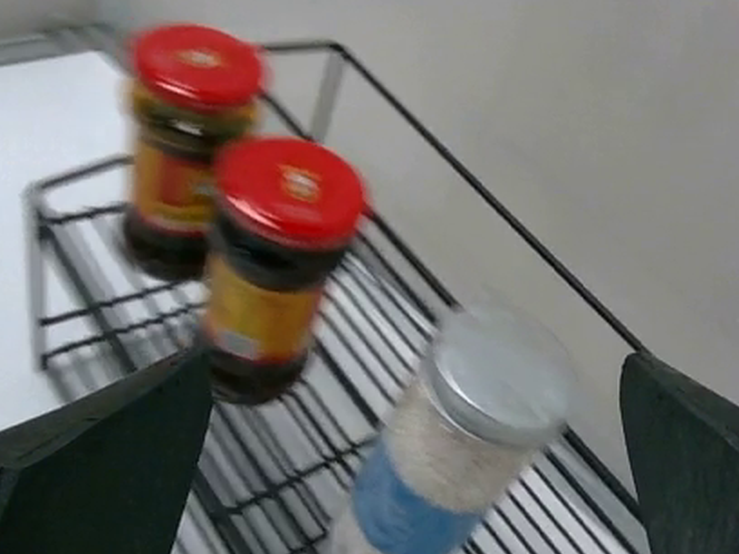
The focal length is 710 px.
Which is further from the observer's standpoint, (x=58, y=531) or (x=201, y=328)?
(x=201, y=328)

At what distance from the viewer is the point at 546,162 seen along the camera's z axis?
1.679ft

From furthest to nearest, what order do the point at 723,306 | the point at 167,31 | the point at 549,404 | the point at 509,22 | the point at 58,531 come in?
the point at 509,22 → the point at 723,306 → the point at 167,31 → the point at 549,404 → the point at 58,531

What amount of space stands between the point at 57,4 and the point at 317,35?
0.39m

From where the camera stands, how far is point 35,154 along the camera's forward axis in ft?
2.20

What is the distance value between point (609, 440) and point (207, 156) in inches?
15.51

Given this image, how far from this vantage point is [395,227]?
2.187ft

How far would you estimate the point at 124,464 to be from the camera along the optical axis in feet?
0.38

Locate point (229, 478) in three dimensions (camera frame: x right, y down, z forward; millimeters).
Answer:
(-96, 140, 504)

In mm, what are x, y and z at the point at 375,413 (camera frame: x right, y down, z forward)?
(6, 109, 571)

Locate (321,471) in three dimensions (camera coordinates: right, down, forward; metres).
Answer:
(-0.034, 0.142, 0.523)

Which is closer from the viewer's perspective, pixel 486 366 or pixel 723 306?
pixel 486 366

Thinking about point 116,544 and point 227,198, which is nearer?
point 116,544

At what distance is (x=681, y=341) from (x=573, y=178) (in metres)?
0.14

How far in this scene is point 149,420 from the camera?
12.4 cm

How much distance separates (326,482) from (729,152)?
1.152 feet

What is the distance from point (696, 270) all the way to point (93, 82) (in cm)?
62.2

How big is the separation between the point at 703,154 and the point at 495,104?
6.37 inches

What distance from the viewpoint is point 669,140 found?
17.23 inches

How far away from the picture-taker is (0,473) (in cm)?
8.7

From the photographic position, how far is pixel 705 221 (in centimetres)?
43.9

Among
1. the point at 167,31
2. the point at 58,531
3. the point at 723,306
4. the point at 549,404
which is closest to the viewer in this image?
the point at 58,531

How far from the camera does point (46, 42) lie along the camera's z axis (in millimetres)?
822
